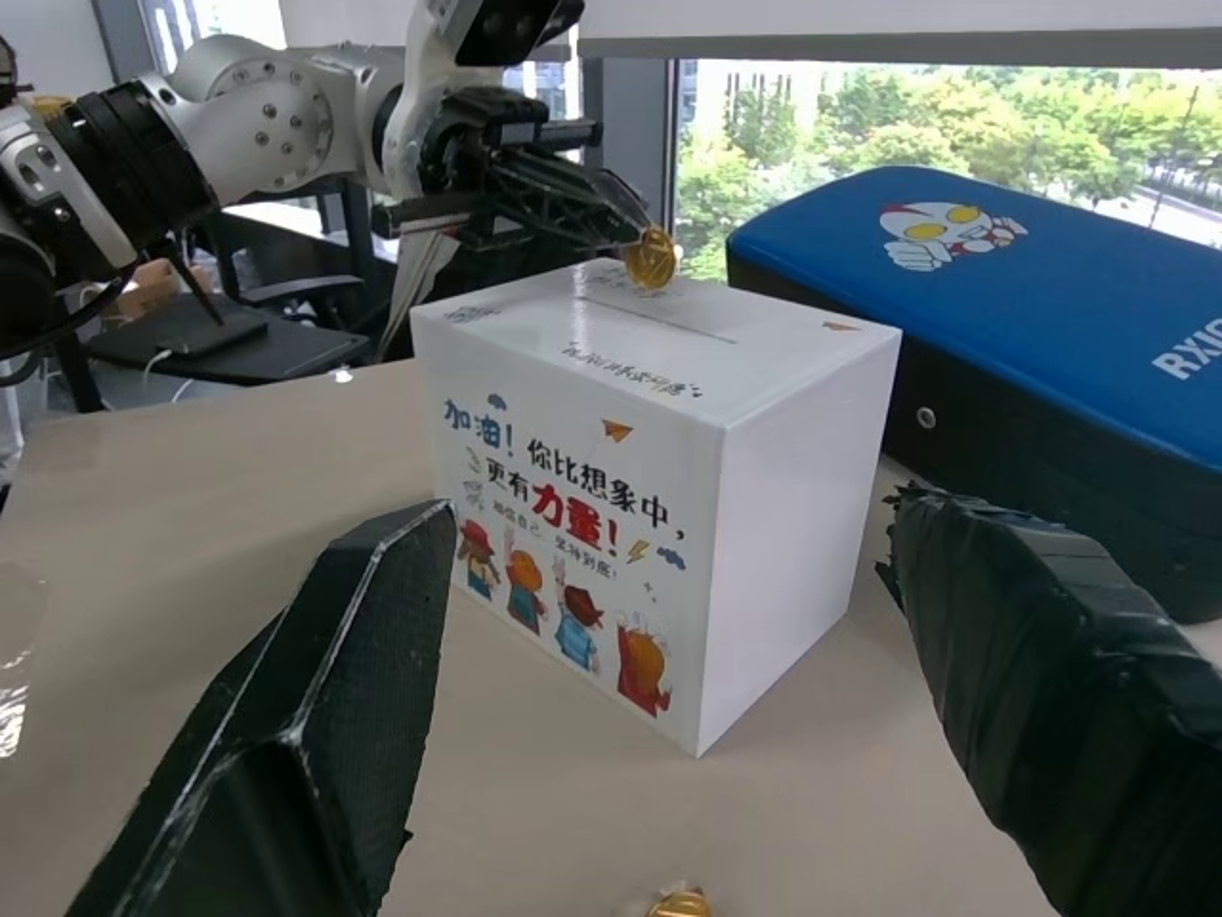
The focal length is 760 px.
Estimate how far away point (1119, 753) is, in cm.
6.1
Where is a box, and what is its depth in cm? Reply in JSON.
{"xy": [650, 480], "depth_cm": 26.1}
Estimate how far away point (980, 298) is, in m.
0.400
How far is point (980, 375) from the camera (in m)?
0.392
